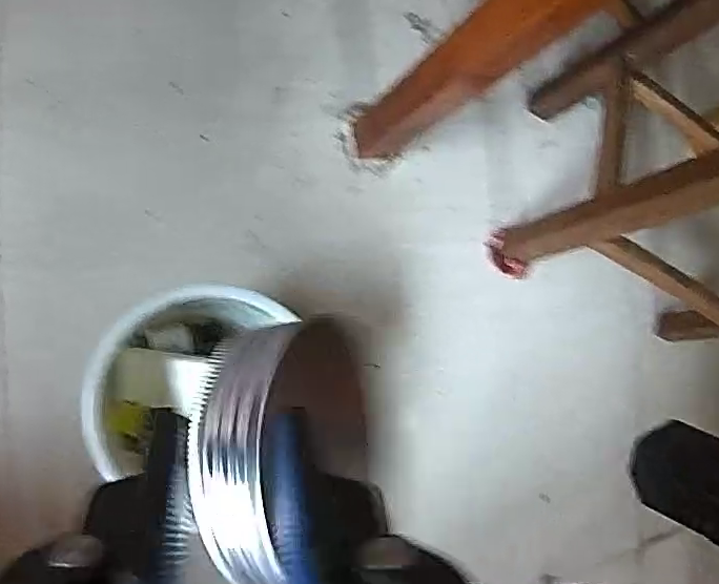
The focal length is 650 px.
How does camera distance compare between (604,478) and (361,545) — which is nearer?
(361,545)

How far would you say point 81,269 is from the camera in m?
0.573

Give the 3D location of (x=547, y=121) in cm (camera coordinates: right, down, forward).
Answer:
(25.4, -21.9, 80.9)

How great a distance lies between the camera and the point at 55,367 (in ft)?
1.817

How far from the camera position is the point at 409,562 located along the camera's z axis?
0.080 meters

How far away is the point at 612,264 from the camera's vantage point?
82.2 centimetres

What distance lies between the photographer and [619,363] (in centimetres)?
81.0

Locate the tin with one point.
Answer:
(250,458)

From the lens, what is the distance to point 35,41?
22.63 inches

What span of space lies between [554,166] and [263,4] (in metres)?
0.415

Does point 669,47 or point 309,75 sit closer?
point 669,47

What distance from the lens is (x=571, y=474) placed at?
76.4 centimetres

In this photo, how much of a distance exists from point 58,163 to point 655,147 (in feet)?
2.678

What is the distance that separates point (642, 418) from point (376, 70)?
574 mm

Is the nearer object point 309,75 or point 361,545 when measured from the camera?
point 361,545

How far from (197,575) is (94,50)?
54.9 centimetres

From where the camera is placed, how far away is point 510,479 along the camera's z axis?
728 mm

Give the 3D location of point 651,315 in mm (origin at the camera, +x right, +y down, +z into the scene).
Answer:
(413, 36, 844)
